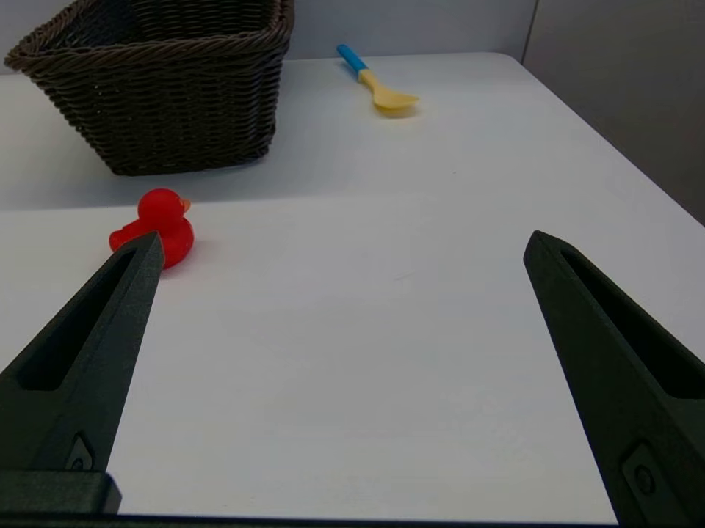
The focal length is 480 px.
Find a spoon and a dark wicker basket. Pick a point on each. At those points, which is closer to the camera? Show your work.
Spoon: at (393, 100), depth: about 46.4 cm
Dark wicker basket: at (158, 96), depth: about 32.1 cm
Compare the depths: 32.1 < 46.4
Closer to the camera: dark wicker basket
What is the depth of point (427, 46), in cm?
58.1
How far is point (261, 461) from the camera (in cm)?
18.9
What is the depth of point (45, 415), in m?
0.070
